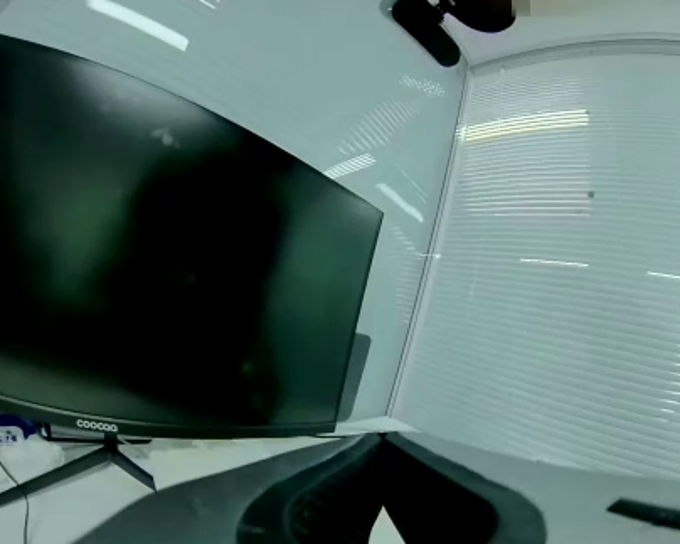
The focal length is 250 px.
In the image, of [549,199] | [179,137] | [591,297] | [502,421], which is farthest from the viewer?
[549,199]

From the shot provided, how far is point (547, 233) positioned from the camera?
23.69 inches

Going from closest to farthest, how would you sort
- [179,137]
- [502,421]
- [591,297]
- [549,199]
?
[179,137] < [591,297] < [502,421] < [549,199]

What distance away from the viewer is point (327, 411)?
0.343 m

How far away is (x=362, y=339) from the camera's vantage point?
619 millimetres

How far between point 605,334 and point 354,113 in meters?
0.852

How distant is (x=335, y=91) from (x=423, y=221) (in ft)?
1.568

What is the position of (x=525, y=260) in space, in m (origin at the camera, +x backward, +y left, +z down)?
(-0.631, -0.538, -0.050)

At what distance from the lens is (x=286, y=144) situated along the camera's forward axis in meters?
0.523

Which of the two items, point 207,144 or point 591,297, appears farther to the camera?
point 591,297

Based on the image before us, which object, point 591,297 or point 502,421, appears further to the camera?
point 502,421

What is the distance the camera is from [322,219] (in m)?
0.351

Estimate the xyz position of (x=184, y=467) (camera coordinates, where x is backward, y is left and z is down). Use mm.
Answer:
(-234, 198, 225)

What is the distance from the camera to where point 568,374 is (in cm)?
45.1

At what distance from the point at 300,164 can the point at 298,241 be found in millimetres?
104

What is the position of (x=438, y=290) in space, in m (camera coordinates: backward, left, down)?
(-0.817, -0.332, 0.058)

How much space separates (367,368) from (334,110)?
0.695 metres

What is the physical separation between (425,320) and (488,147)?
0.705m

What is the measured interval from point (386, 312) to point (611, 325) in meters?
0.621

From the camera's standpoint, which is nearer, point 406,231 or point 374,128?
point 374,128

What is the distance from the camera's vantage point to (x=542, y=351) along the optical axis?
519 mm

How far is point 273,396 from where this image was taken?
299mm

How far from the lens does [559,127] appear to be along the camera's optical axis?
648mm
